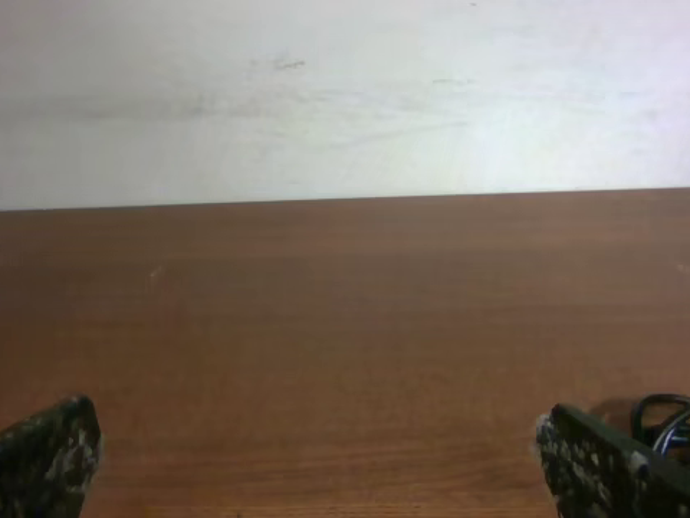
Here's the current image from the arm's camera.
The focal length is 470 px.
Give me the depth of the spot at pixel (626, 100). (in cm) Looks like 58.0 cm.
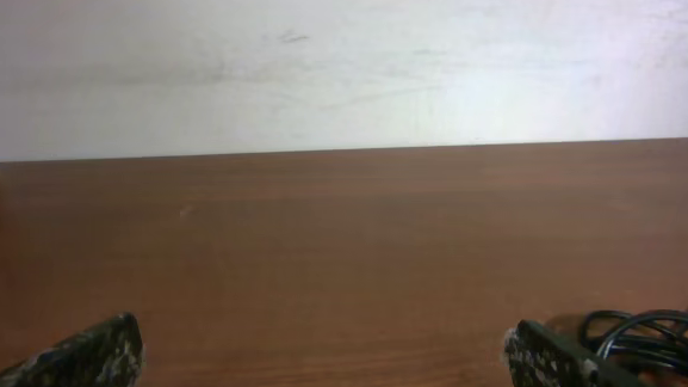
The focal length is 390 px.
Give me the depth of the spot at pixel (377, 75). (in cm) Looks like 58.0 cm.
